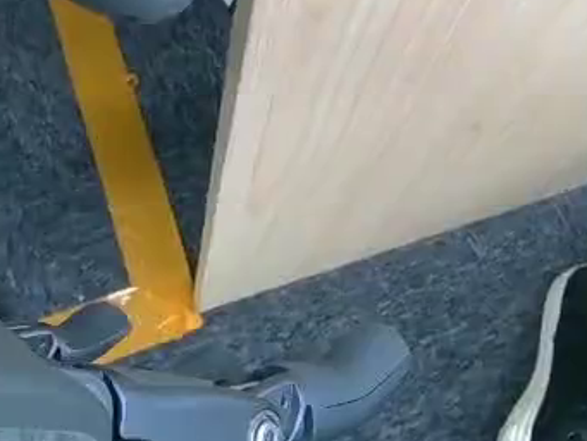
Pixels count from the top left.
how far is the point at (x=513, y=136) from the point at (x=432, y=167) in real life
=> around 6.5 centimetres
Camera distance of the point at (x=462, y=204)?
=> around 73.2 centimetres
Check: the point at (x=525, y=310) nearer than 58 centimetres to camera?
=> no
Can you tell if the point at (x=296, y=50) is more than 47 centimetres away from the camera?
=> no
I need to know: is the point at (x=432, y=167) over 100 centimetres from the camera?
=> no
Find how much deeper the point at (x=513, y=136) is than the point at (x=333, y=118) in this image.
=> around 17.2 centimetres
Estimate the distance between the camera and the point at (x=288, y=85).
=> around 35.0 centimetres
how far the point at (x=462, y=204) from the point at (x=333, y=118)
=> around 35.4 centimetres
